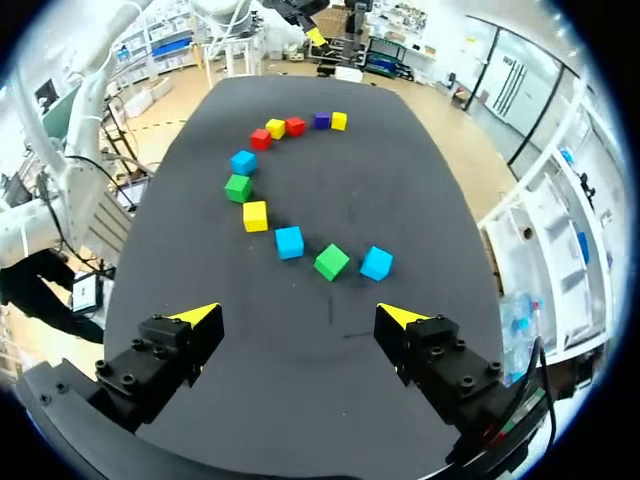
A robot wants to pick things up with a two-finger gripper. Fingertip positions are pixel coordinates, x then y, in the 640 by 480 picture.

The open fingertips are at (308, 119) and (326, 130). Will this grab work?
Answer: Yes

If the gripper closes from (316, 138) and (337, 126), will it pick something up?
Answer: No

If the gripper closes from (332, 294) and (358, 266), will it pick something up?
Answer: No

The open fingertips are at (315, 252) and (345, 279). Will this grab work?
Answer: Yes

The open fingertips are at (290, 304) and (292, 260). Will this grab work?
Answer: No

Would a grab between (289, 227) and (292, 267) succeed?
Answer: Yes

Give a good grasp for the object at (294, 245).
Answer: [[269, 249], [308, 243]]

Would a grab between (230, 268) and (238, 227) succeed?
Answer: No

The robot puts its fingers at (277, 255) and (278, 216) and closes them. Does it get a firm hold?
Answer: No

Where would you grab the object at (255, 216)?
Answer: [[239, 222], [274, 218]]

